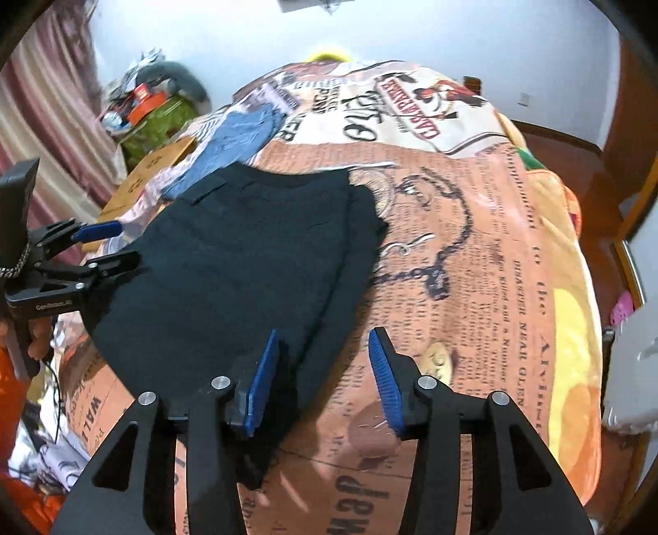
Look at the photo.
**Now find how far point (288, 175) is from point (286, 108). (Unit: centimetres)**
46.5

**Now find how far point (220, 219) is from point (293, 75). (Unit: centimetres)**
66.2

**Now find how far point (497, 153) is from point (294, 262). (Unit: centimetres)**
34.5

**Between point (294, 262) and point (293, 75), which is further from where the shot was taken?**
point (293, 75)

**Depth check: is point (497, 153) in front of point (134, 107) from the camera's point of view?**
Yes

**Would you say point (286, 108) is behind point (288, 175), depth-wise, from the camera's view?**
Yes

